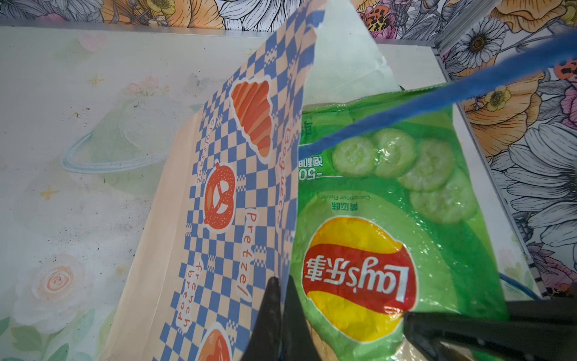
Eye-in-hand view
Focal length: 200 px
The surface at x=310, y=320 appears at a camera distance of 0.140 m.
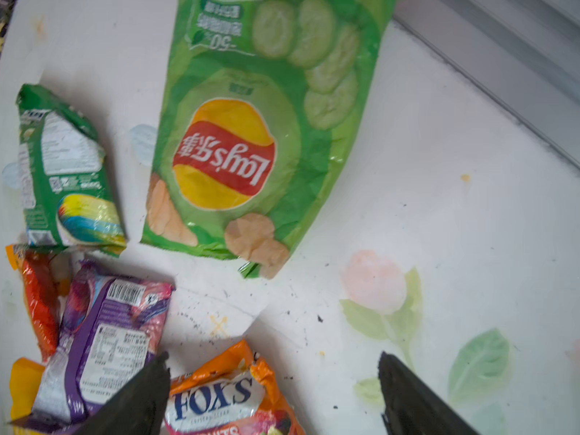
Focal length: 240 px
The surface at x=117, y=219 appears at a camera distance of 0.236 m.
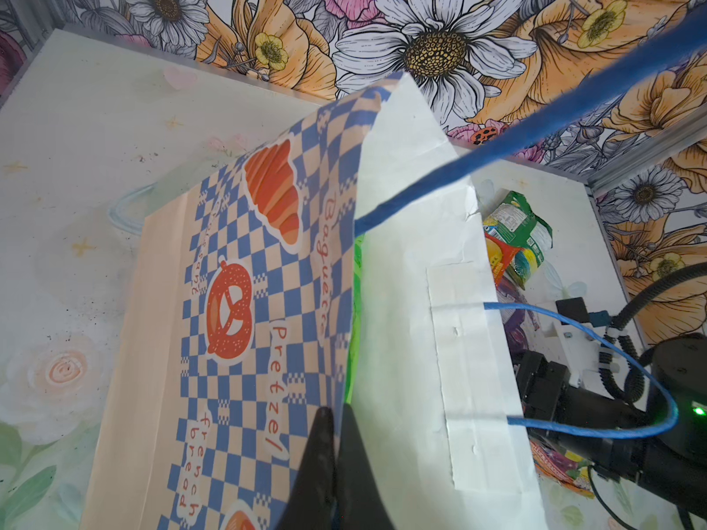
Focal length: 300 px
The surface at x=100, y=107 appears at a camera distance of 0.410 m.
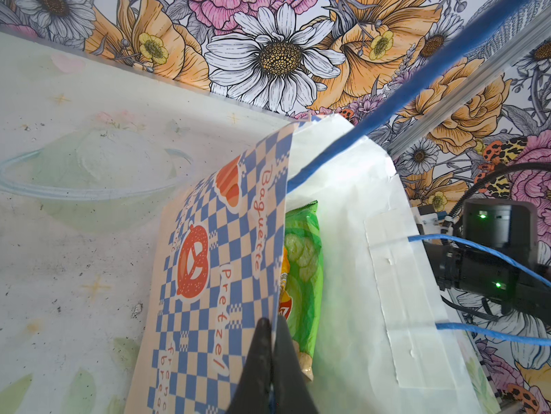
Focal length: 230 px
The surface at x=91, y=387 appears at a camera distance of 0.265 m.
